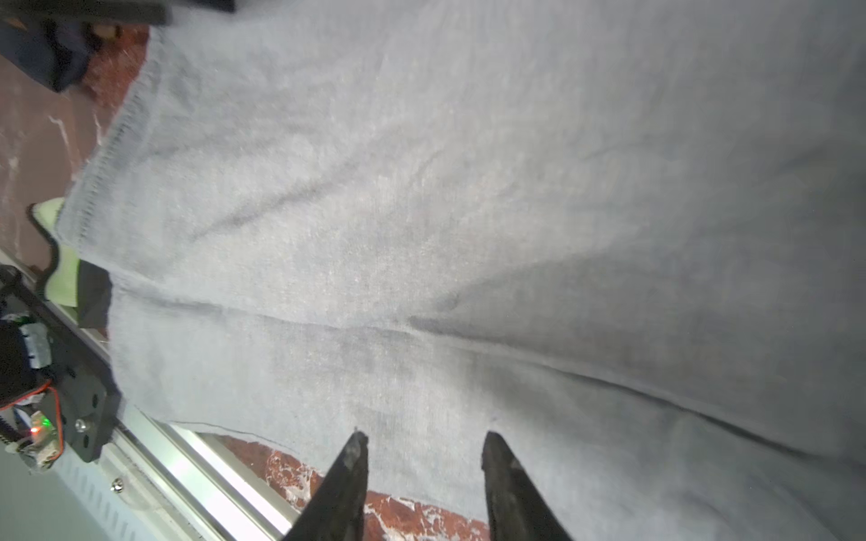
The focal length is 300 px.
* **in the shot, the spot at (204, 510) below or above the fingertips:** below
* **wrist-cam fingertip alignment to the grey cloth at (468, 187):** right: 0.9 in, up: 2.3 in
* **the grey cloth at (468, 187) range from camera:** 5.4 in
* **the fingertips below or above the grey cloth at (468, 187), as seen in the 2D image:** below
